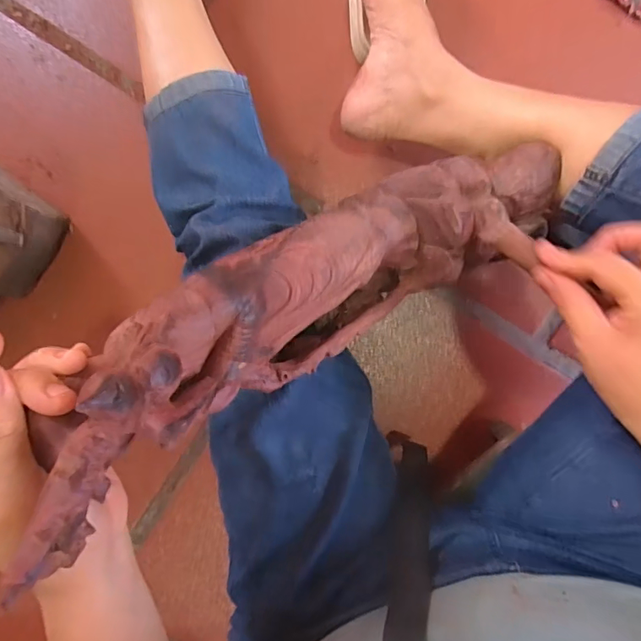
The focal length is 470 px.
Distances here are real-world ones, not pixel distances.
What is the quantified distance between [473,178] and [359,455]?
0.237 m

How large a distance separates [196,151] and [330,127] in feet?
0.583

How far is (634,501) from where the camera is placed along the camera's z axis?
346mm

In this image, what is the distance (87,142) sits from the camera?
52.0cm

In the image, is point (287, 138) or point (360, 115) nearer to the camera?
point (360, 115)

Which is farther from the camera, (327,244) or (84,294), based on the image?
(84,294)

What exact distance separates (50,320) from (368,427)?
38.1 centimetres

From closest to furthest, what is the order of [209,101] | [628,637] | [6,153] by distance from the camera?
[628,637] → [209,101] → [6,153]

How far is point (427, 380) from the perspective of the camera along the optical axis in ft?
1.764

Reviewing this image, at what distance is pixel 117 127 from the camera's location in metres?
0.517

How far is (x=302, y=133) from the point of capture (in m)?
0.521

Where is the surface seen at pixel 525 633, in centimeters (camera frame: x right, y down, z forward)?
(11.4, 17.5, 28.0)

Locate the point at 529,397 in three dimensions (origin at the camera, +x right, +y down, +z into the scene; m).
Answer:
(0.219, 0.081, 0.525)

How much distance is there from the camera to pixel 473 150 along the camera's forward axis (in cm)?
43.2

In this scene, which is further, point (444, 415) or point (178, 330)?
point (444, 415)

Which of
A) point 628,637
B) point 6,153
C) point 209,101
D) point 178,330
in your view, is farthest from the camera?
point 6,153

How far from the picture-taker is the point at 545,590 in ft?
0.989

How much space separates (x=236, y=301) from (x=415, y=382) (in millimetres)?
326

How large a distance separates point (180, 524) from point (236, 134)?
43.0 centimetres

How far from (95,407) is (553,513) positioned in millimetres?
338

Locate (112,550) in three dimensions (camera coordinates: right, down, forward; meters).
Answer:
(-0.102, 0.112, 0.224)

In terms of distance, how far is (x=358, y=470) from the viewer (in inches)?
14.67

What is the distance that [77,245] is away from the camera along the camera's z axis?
0.517 metres
